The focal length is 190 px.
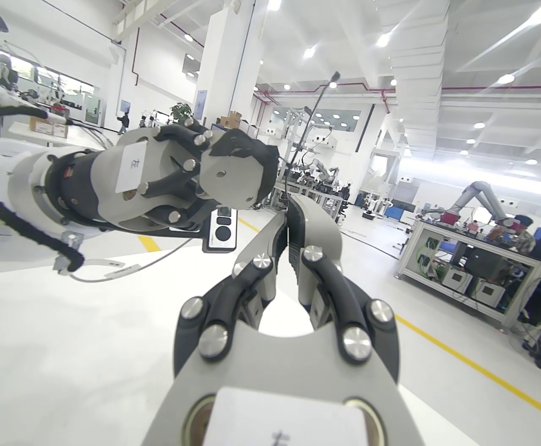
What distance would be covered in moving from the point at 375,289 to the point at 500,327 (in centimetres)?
157.4

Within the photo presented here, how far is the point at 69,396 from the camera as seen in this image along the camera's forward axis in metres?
0.233

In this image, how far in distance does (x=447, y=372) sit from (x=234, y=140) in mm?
2047

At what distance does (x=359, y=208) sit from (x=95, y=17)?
9517 mm

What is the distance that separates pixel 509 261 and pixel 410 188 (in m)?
4.179

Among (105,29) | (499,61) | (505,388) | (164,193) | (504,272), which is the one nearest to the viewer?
(164,193)

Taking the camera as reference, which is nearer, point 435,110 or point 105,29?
point 435,110

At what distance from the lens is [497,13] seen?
289.2 centimetres

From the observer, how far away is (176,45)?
19.622ft

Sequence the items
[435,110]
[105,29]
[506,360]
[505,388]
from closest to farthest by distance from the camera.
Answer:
[505,388] < [506,360] < [435,110] < [105,29]

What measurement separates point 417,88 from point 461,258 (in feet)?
12.462

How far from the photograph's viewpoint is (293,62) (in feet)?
18.349

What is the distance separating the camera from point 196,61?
20.279ft

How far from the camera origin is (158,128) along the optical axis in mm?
137

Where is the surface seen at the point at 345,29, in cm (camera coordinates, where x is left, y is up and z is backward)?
(-122.3, 373.2, -392.0)

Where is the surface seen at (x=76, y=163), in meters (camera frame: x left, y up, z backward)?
(0.153, 0.033, -0.137)

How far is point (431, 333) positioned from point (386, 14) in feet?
15.437

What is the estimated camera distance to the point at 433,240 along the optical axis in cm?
268.7

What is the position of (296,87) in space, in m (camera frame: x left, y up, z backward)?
(-0.345, 4.273, -6.618)

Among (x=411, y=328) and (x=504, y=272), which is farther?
(x=504, y=272)

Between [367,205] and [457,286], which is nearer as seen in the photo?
[457,286]

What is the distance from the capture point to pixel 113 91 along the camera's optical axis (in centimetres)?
559.9

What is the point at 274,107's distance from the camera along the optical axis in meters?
6.977
